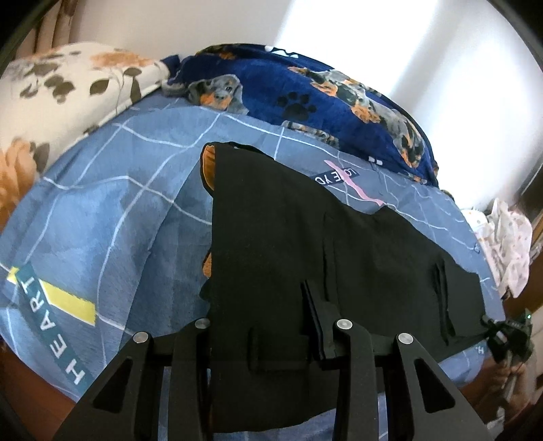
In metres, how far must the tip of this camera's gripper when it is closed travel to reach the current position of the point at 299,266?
0.023

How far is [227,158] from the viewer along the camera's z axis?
0.141 metres

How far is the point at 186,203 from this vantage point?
0.191 meters

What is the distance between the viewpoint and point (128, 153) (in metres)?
0.217

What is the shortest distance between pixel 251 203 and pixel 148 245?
89 mm

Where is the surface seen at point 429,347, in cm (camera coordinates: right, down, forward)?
(18.7, 14.1, 16.6)

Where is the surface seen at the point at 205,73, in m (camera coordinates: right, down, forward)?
(-0.151, -0.350, 0.354)

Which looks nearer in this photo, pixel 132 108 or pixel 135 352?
pixel 135 352

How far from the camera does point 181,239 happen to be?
169mm

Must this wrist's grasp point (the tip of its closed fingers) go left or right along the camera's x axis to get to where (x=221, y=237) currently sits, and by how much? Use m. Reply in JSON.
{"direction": "left", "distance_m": 0.029}

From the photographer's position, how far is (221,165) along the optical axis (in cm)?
13.5

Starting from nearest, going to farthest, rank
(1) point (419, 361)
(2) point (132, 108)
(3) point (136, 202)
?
(1) point (419, 361) → (3) point (136, 202) → (2) point (132, 108)

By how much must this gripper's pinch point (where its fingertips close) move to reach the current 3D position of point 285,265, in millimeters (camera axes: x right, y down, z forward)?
(9, -12, 1)

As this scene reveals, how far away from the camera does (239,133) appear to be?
0.322m

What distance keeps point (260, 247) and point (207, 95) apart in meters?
0.379

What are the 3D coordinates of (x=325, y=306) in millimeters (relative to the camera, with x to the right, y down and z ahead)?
(26, 38, 96)

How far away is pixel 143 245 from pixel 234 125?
0.277 meters

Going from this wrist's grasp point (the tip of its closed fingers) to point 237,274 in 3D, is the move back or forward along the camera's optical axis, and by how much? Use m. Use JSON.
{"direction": "back", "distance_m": 0.019}

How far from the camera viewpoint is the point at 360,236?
0.218 m

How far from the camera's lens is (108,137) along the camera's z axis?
0.207m

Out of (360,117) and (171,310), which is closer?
(171,310)

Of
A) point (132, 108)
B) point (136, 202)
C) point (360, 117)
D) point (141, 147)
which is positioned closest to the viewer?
point (136, 202)

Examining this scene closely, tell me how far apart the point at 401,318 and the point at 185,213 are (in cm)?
24.9

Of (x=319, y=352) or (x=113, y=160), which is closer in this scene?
(x=319, y=352)

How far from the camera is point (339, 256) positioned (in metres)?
0.191

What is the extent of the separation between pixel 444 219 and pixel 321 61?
55.2 cm

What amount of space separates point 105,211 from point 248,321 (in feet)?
0.501
